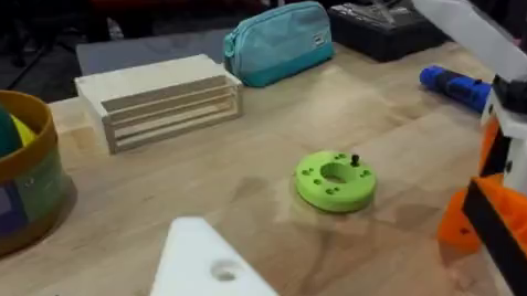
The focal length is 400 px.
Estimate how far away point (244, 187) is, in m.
0.445
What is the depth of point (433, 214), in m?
0.429
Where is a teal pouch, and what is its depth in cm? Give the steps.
Position in the image: (278, 42)
Opposite edges: (265, 13), (290, 75)
Span in the image = √((290 - 265)² + (75 - 13)²) = 67 px
Actual span ≈ 10.5 cm
Depth = focal length · actual span / span in the image = 400 · 10.5 / 67 = 62.7 cm
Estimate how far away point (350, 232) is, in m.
0.401
